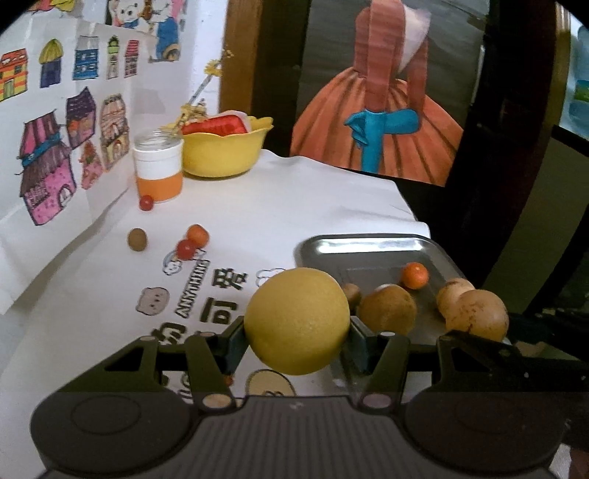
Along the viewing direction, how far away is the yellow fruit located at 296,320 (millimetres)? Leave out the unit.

123

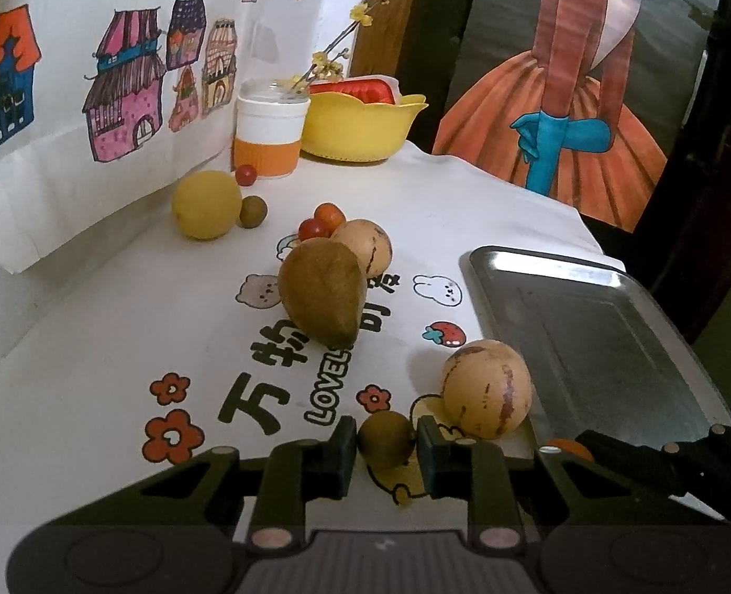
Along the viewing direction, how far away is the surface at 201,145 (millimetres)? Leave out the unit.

348

